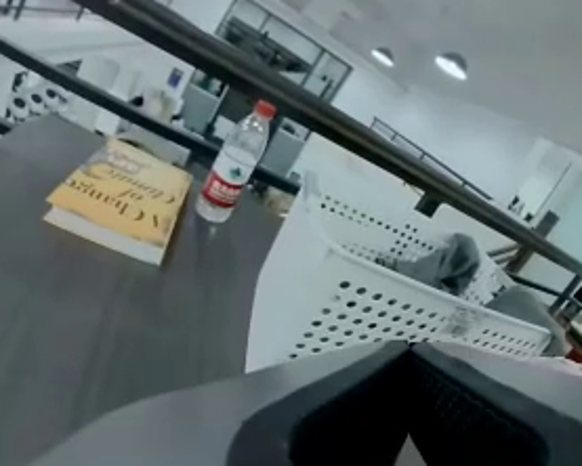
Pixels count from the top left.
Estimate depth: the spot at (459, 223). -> 278.4 centimeters.
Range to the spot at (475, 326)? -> 28.3 centimeters.
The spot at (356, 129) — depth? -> 76.6 centimeters.
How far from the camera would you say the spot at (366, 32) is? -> 522.3 centimeters.
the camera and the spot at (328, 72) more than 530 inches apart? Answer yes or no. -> No.
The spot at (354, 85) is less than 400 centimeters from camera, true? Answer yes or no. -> No.
